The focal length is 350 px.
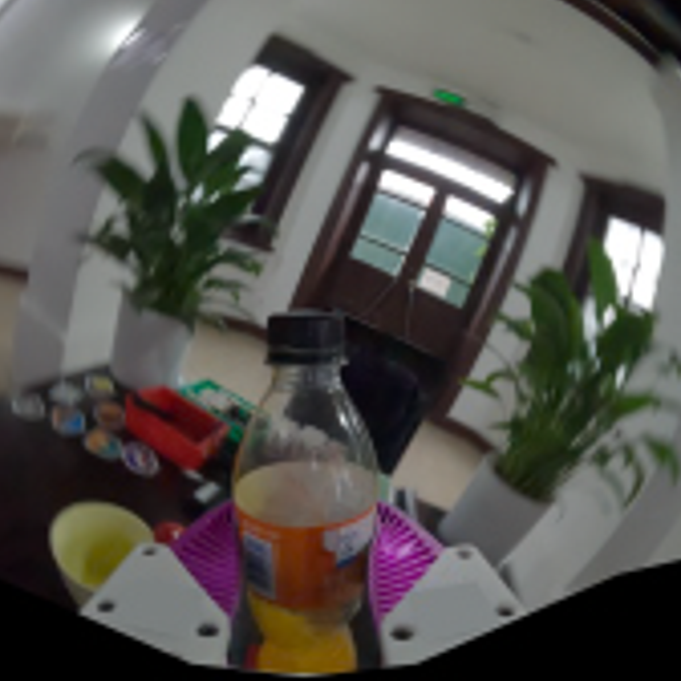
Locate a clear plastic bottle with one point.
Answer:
[306,492]

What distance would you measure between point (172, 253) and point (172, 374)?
228 mm

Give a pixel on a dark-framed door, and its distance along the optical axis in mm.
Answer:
(431,229), 3413 mm

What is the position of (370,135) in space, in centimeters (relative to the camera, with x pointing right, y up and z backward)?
(33.7, 198.7, -302.2)

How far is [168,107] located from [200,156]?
0.912 m

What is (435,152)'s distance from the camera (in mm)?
3269

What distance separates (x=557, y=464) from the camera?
19.06 inches

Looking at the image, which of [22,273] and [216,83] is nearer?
[216,83]

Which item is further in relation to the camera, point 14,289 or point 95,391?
point 14,289

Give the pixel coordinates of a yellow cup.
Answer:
[103, 545]

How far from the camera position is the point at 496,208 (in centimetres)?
322.3

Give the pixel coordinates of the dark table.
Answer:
(14, 472)

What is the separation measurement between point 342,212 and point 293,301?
997 millimetres

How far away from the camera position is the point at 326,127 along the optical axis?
311.5 centimetres

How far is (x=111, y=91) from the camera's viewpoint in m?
0.901

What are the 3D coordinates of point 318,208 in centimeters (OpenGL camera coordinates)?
(-19.6, 128.1, -327.5)

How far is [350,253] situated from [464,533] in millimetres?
3352

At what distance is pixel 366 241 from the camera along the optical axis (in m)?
3.577

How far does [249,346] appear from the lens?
332.1cm

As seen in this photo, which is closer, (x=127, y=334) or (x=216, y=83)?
(x=127, y=334)

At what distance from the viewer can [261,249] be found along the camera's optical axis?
3.358m
